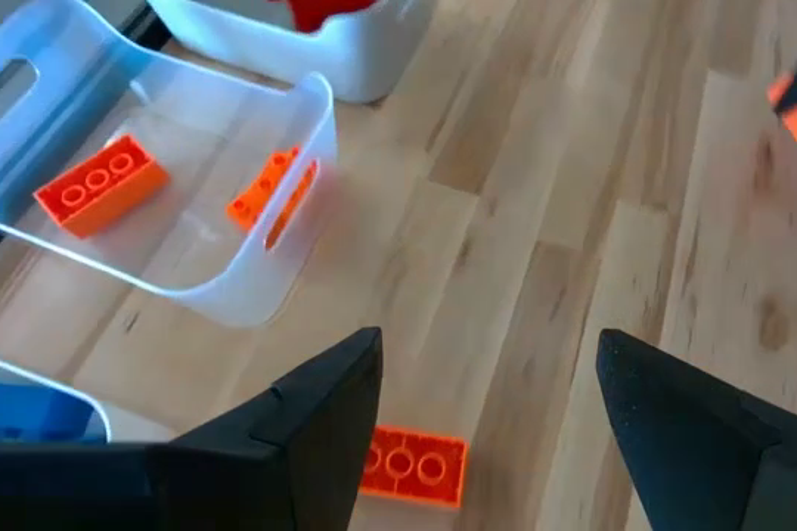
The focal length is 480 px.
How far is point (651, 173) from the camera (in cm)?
33.3
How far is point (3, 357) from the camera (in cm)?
27.0
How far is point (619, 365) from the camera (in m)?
0.096
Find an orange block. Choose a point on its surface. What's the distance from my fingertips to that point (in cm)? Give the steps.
Where the fingertips would meet: pixel (499, 353), depth ≈ 11.0 cm
Orange block: pixel (413, 471), depth ≈ 23.5 cm
Ahead = object depth − fingertip depth = 23.5 − 11.0 = 12.5 cm
Right of the fingertips ≈ -3.0 cm
Down from the fingertips ≈ 8.0 cm
Straight-line distance = √(ahead² + right² + down²) = √(12.5² + (-3.0)² + 8.0²) = 15.1 cm
